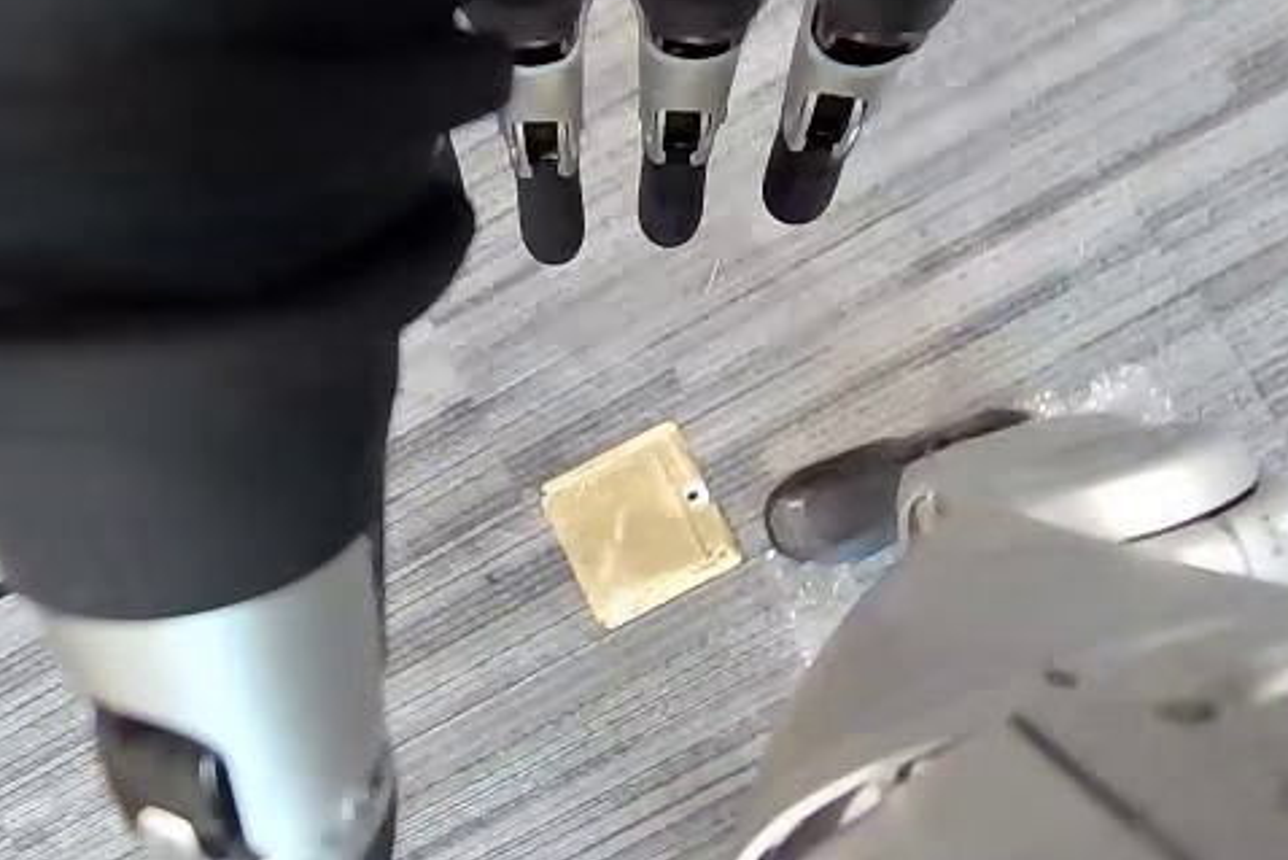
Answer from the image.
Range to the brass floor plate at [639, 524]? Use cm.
about 59.2 centimeters
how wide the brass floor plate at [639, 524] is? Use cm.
about 11.3 centimeters
